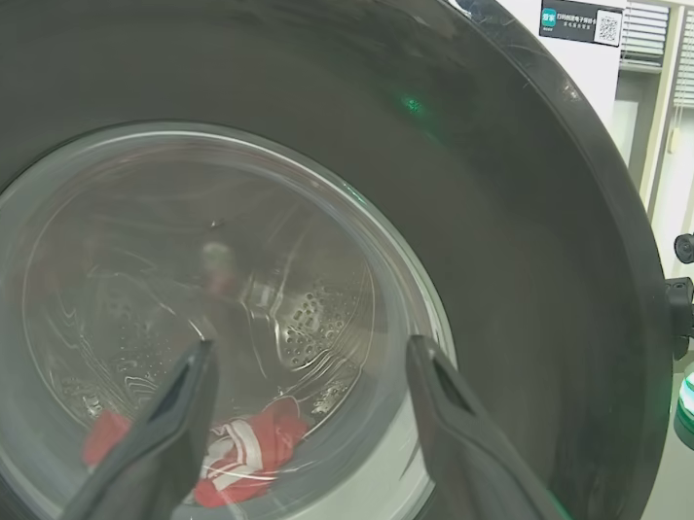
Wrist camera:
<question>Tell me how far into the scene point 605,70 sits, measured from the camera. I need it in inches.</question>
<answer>Its depth is about 13.8 inches.</answer>
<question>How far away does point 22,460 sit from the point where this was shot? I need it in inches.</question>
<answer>It's about 12.1 inches away.</answer>
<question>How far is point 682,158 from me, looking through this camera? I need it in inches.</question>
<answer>Estimated at 60.1 inches.</answer>
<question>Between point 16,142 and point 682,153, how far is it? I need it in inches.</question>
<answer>roughly 70.3 inches</answer>
